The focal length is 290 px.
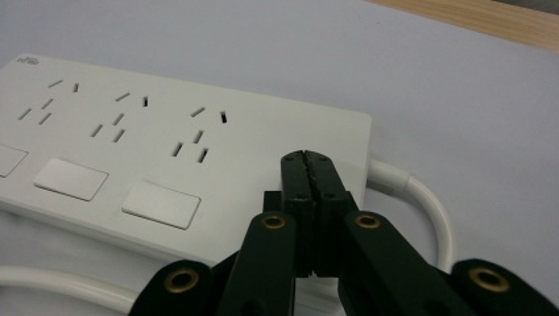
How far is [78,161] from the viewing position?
0.413 ft

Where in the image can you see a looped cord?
[422,198]

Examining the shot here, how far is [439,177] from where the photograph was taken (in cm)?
14.3

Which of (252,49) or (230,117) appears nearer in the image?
(230,117)

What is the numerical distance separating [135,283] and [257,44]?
0.169 meters

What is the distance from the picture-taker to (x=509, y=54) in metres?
0.192

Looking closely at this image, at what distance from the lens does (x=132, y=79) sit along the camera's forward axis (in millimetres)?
154

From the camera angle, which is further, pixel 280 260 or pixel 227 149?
pixel 227 149

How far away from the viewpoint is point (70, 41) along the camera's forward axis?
8.60 inches

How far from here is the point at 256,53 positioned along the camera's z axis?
7.97 inches

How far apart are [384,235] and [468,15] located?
11.03 inches

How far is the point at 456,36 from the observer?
0.206 m

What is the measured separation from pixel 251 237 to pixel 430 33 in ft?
0.704

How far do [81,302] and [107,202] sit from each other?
4.3 cm

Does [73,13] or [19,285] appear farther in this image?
[73,13]

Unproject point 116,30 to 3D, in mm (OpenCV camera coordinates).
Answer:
(-128, -101, 224)

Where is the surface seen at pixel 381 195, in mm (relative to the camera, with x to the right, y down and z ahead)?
(50, 18, 137)

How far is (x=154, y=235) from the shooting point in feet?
0.347
